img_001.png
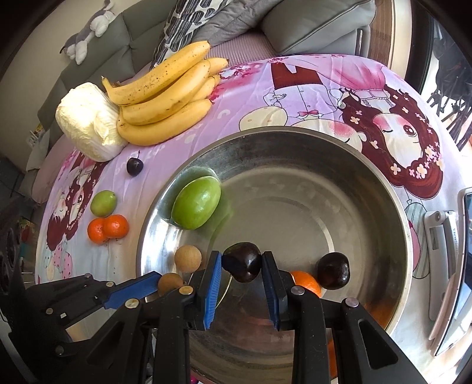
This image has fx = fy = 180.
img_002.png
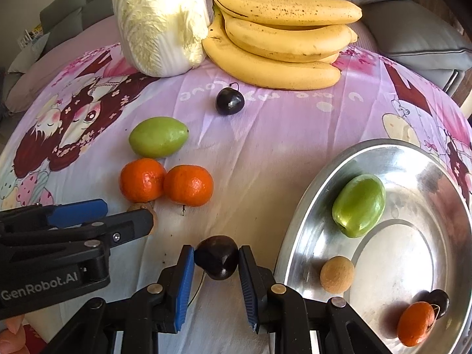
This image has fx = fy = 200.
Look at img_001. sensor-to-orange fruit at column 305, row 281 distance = 11.0 centimeters.
